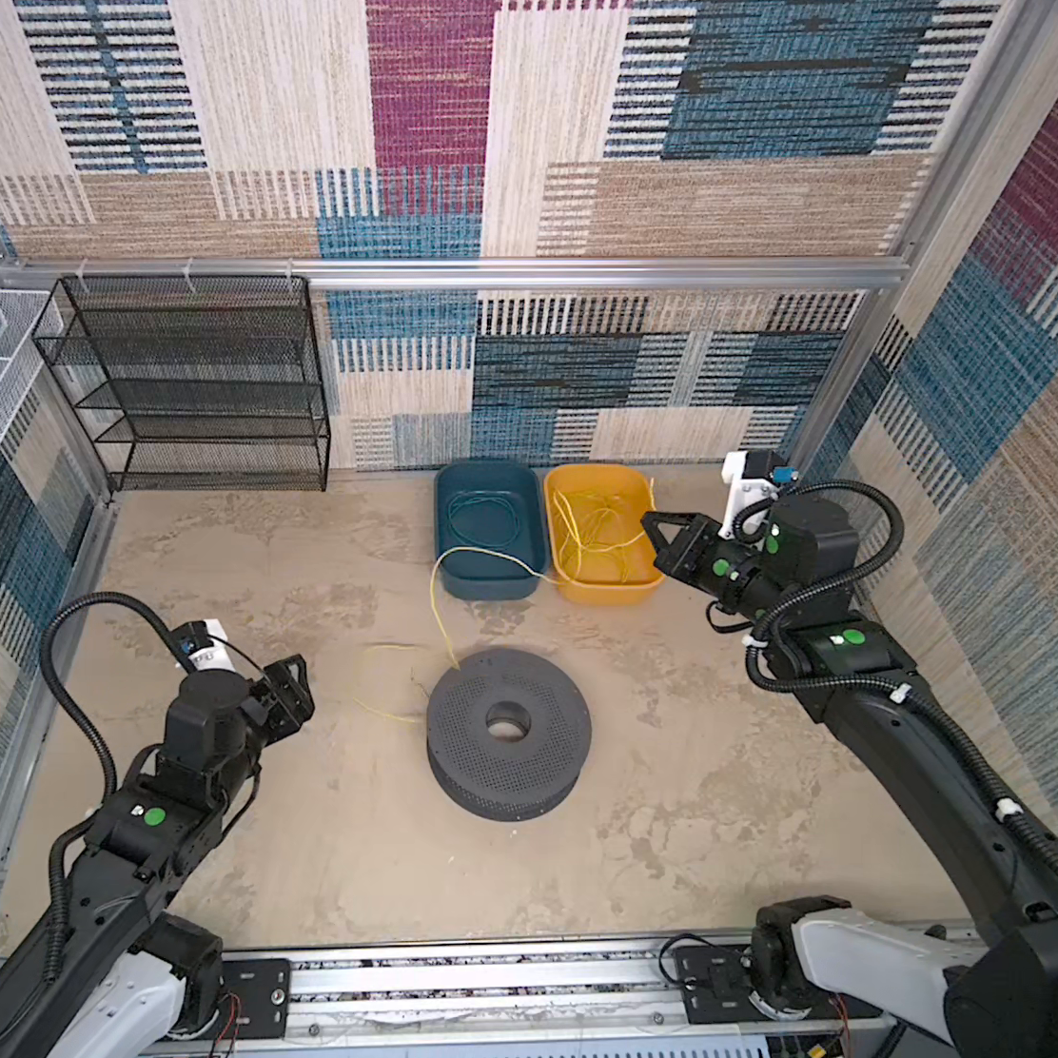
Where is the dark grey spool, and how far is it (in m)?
(509, 731), 0.926 m
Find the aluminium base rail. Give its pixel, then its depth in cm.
(541, 1016), 73.3 cm
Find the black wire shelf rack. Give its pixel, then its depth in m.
(172, 382), 1.122 m
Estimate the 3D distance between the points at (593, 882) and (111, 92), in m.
1.041
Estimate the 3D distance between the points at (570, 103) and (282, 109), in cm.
33.1
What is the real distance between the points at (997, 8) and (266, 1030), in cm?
132.1
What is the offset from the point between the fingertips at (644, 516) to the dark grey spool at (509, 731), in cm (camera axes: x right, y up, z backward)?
-13.0, -27.0, -14.0
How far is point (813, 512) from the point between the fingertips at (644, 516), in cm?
20.7
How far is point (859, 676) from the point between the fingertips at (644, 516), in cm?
29.2
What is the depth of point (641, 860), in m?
0.836
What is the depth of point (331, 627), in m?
1.045
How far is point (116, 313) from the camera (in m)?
1.024
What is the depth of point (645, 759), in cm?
91.0
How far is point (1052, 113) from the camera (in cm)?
76.7
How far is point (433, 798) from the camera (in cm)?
88.4
